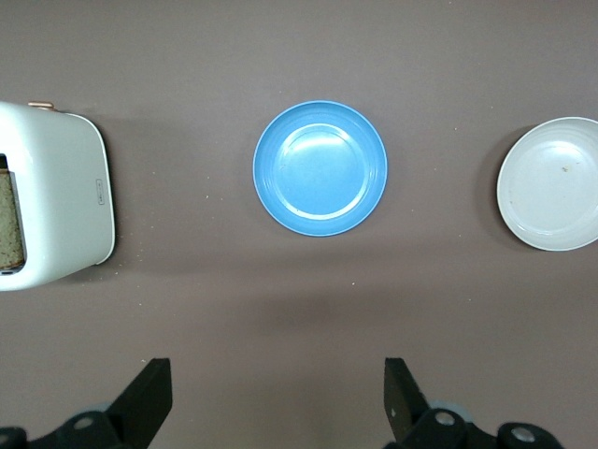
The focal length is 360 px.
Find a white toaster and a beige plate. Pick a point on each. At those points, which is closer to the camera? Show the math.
White toaster: at (55, 205), depth ≈ 43.6 cm
Beige plate: at (551, 184), depth ≈ 54.2 cm
Compare the depths: 43.6 < 54.2
Closer: white toaster
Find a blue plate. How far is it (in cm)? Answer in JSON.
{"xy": [320, 168], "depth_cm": 55.1}
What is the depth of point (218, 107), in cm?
54.7
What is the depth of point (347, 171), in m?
0.550
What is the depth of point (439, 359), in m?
0.604
